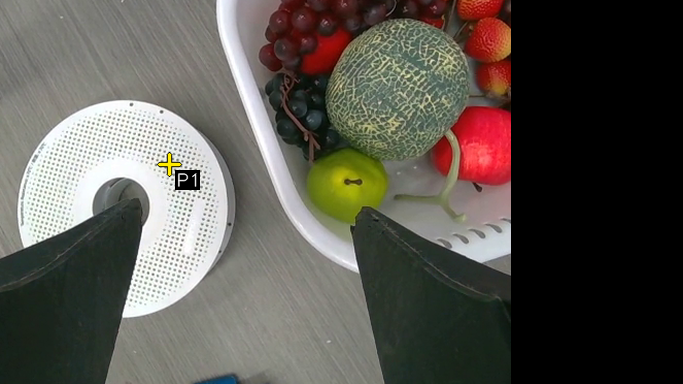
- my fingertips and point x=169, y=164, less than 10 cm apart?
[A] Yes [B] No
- [B] No
